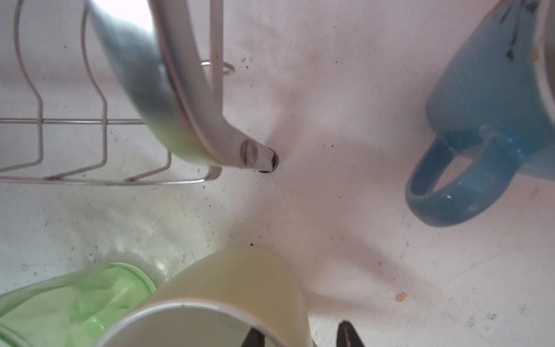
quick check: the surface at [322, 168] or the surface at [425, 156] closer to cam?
The surface at [425, 156]
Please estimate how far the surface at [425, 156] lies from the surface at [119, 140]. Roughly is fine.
197 mm
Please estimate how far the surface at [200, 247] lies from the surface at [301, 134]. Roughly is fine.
102 mm
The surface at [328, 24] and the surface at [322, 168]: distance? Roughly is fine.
87 mm
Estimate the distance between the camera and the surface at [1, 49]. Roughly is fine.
201 mm
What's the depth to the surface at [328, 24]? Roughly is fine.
177 mm
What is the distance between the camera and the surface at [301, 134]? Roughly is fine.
181 mm
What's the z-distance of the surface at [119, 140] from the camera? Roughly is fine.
195 mm
